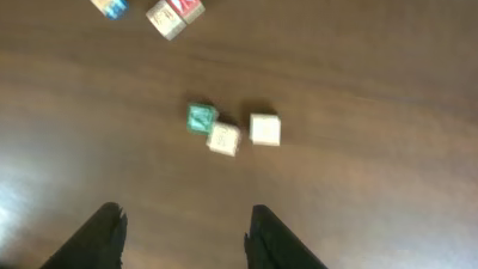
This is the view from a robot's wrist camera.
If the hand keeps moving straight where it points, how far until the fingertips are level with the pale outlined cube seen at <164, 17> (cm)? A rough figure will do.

40

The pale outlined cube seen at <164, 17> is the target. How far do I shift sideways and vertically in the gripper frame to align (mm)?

left 26 / down 56

